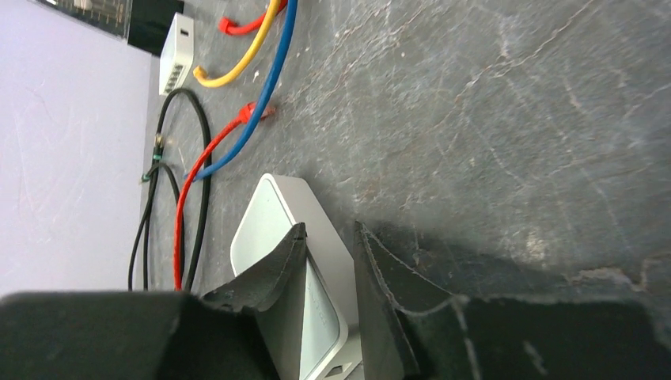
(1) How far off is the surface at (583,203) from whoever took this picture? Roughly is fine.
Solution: 0.09 m
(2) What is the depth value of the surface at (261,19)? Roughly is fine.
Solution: 0.26 m
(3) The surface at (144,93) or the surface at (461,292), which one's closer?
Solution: the surface at (461,292)
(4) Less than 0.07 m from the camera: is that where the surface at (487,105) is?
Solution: nope
